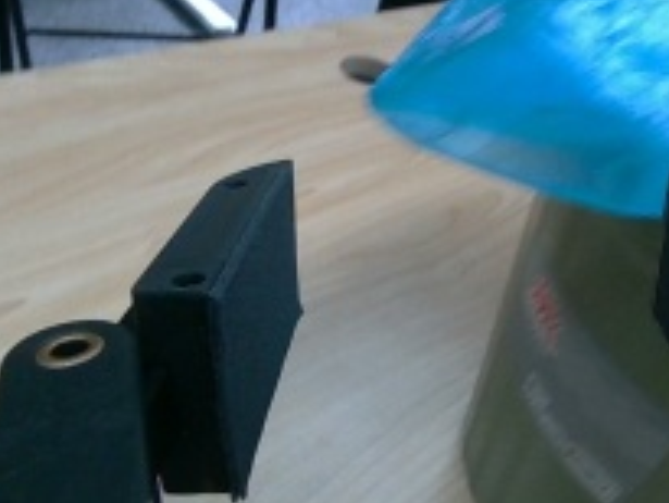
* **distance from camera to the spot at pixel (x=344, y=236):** 16.6 inches.
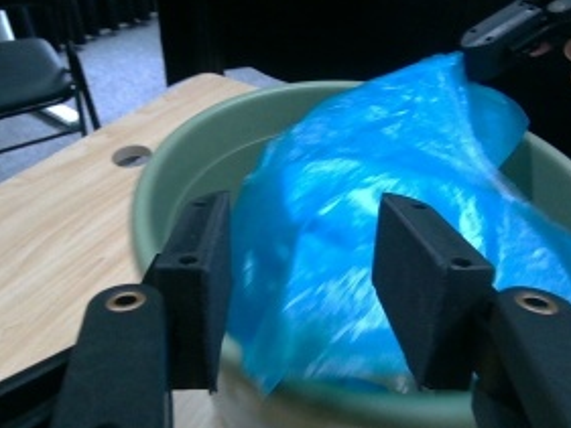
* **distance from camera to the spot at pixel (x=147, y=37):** 93.9 inches.
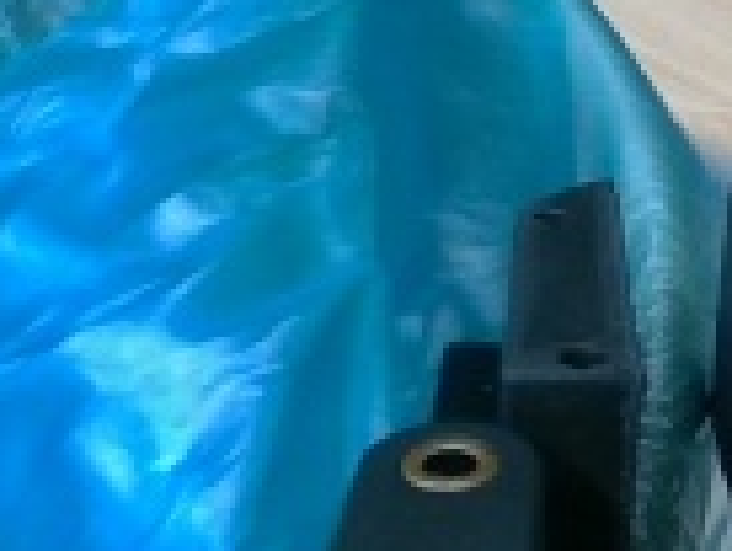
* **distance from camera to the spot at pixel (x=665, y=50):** 17.2 inches.
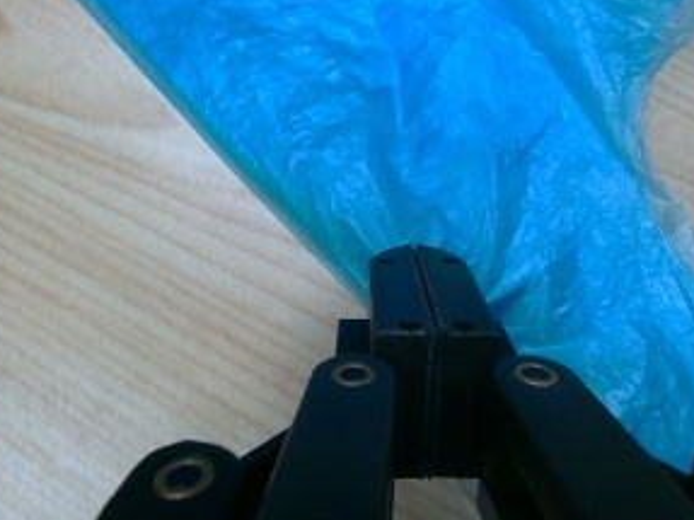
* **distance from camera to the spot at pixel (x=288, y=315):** 4.4 inches.
